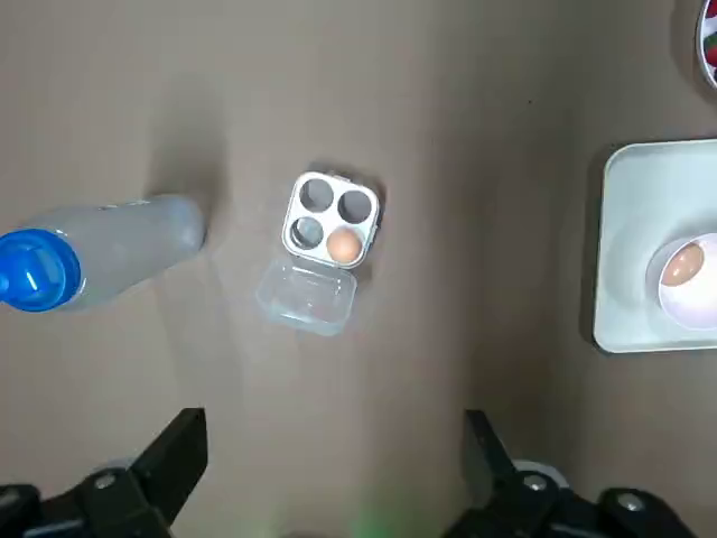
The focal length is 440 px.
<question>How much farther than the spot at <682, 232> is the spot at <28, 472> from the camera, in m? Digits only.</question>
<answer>0.101</answer>
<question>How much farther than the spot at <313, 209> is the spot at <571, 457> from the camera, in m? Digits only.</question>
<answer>0.093</answer>
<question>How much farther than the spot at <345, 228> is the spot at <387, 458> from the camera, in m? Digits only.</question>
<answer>0.108</answer>
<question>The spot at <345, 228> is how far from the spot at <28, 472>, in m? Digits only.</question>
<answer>0.605</answer>
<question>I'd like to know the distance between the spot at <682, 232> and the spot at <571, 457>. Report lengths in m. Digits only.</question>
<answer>0.342</answer>
